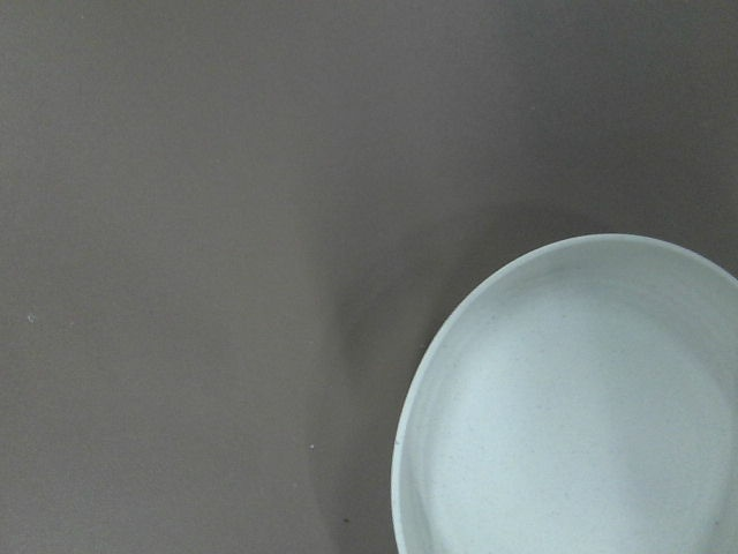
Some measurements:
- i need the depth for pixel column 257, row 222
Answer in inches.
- Approximately 9.0 inches.
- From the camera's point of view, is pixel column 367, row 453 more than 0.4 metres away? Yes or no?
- no
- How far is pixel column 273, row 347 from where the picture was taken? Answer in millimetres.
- 227 millimetres from the camera.
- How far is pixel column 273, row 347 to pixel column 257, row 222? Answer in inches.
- Estimated: 2.1 inches.
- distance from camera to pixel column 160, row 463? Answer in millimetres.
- Depth: 216 millimetres.
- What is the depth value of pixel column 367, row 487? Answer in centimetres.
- The camera is 23.1 centimetres from pixel column 367, row 487.
